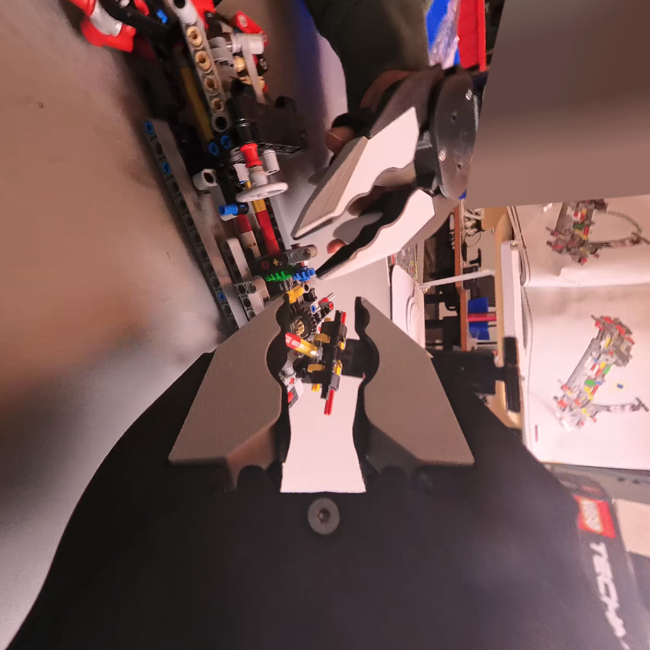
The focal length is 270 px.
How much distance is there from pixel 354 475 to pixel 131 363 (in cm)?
25.8

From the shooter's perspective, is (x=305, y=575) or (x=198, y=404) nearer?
(x=305, y=575)

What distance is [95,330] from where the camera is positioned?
10.9cm

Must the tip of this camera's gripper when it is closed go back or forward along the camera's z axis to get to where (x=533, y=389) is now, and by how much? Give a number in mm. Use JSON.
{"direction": "forward", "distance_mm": 219}

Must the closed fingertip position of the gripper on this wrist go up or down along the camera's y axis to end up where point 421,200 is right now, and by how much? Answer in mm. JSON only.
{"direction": "up", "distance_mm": 69}

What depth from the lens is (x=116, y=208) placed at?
0.117 meters

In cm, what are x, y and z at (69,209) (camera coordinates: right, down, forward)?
(-9.7, -4.4, 10.4)

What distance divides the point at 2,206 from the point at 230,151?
80mm

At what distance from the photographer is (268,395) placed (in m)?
0.078

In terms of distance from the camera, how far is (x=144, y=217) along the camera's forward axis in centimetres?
12.6

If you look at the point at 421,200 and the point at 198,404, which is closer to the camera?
the point at 198,404

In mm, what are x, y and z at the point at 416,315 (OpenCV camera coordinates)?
(173, -18, 517)

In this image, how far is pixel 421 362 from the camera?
9.1 cm

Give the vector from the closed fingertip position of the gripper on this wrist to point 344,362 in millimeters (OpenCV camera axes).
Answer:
(12, 36, 9)

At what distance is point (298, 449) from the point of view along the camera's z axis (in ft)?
0.705

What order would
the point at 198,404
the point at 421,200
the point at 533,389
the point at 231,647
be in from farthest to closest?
1. the point at 533,389
2. the point at 421,200
3. the point at 198,404
4. the point at 231,647

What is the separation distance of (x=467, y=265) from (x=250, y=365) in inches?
86.16

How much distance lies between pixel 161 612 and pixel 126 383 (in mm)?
102

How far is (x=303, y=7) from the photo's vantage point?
24.8 cm

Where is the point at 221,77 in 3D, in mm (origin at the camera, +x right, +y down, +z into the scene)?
(-47, -113, 124)

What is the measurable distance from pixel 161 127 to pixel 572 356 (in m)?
0.489

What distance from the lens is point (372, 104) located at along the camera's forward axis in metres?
0.203

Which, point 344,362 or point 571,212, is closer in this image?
point 344,362

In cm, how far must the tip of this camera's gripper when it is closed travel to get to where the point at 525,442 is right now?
38.9

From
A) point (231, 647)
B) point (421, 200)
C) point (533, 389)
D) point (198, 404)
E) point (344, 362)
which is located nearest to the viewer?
point (231, 647)

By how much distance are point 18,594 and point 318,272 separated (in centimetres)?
17.0

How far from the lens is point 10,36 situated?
0.302 feet
